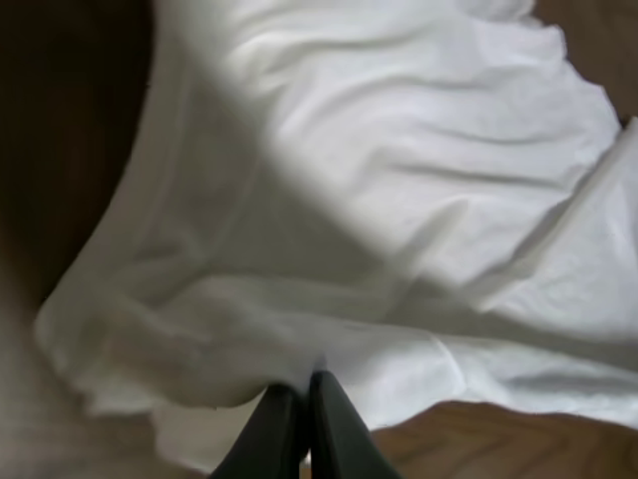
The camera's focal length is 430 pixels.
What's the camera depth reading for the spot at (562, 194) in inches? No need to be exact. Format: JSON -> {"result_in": 16}
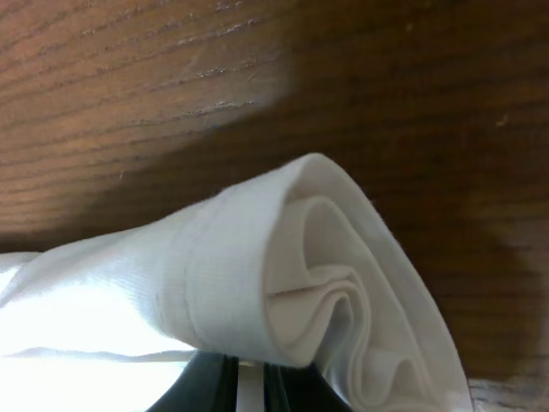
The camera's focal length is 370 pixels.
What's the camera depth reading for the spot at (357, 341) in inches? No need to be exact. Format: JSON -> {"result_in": 3}
